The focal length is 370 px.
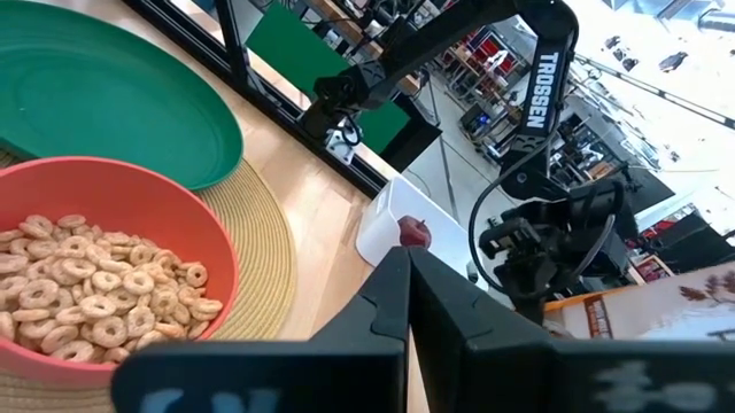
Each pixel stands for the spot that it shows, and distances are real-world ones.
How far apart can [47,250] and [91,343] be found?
2.80 inches

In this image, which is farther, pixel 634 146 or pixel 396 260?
pixel 634 146

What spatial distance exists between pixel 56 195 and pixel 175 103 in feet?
0.80

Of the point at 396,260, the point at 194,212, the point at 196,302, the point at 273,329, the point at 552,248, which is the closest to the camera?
the point at 396,260

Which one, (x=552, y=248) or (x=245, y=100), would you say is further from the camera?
(x=245, y=100)

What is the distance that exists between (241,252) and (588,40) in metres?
5.18

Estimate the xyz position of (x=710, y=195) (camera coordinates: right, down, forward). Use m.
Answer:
(3.149, -0.087, 3.376)

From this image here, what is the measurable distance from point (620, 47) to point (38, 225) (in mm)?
5306

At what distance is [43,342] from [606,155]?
16.663ft

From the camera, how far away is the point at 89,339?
193 mm

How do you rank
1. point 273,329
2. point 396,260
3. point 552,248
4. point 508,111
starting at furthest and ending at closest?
point 508,111, point 552,248, point 273,329, point 396,260

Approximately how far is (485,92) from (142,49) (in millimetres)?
4966

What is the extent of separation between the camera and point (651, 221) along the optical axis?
3197mm

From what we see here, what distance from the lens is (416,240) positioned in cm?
51.4

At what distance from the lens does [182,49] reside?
578 mm

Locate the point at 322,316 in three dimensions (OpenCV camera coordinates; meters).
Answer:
(-0.048, 0.120, 0.401)

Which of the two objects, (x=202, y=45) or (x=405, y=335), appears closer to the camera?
(x=405, y=335)

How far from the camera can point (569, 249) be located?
0.41 metres

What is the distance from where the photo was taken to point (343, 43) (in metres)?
1.71

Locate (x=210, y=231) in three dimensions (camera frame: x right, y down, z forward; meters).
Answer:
(-0.121, 0.020, 0.290)

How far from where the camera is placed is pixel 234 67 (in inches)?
23.13

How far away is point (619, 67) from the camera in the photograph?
13.778ft

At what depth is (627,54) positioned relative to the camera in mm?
4131
